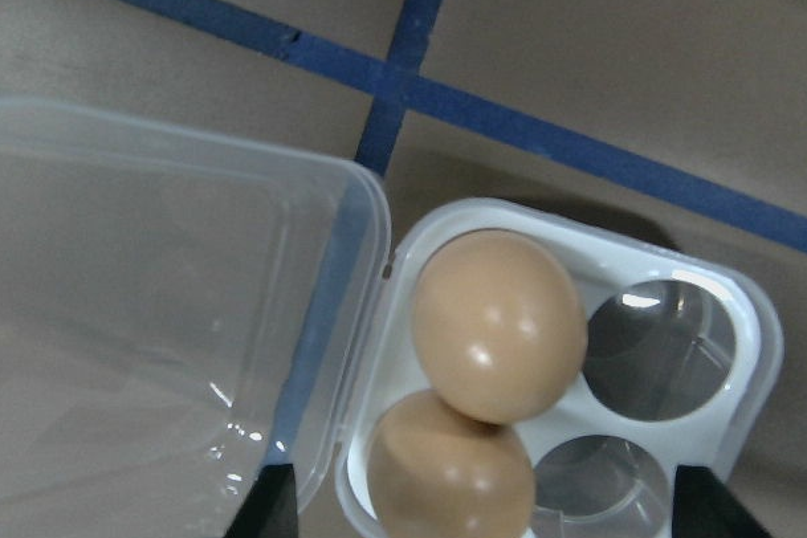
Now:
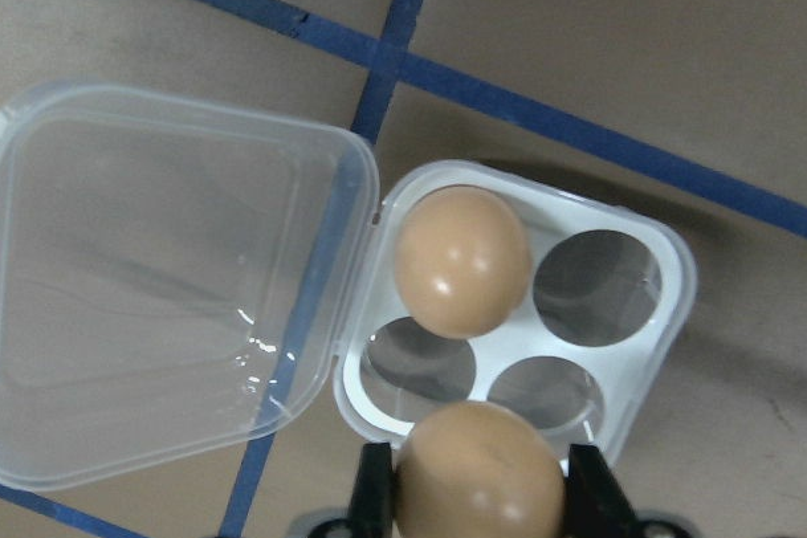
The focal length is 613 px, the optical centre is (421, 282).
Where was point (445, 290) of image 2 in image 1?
[485, 359]
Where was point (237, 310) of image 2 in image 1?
[212, 388]
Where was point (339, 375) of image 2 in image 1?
[343, 468]
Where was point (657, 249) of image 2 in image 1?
[731, 303]
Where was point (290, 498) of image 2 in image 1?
out of view
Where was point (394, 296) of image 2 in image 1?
[411, 364]
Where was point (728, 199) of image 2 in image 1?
[797, 241]
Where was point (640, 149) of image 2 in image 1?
[694, 184]
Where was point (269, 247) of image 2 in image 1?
[252, 308]
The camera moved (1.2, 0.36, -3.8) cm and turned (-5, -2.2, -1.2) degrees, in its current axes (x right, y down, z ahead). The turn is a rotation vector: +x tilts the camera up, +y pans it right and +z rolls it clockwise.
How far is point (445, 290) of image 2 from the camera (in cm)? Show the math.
In image 1: (485, 359)
Lens distortion: small
Without the rotation = (485, 359) rotated by (5, 2.2, 1.2) degrees = (507, 307)
Shift in x = 507 - 445 = 62 px
Pixels from centre = 507 - 421 = 86 px
Depth = (focal length * move right - pixels from centre * move ahead) / shift = (613 * 1.2 - 86 * (-3.8)) / 62 = (735.6 - (-326.8)) / 62 = 1062.4 / 62 = 17.1 cm
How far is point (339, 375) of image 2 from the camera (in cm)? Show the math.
In image 1: (343, 468)
Lens distortion: small
Without the rotation = (343, 468) rotated by (5, 2.2, 1.2) degrees = (365, 409)
Shift in y = 409 - 375 = 34 px
Pixels from centre = 409 - 282 = 127 px
Depth = (focal length * move down - pixels from centre * move ahead) / shift = (613 * 0.36 - 127 * (-3.8)) / 34 = (220.68 - (-482.6)) / 34 = 703.28 / 34 = 20.7 cm
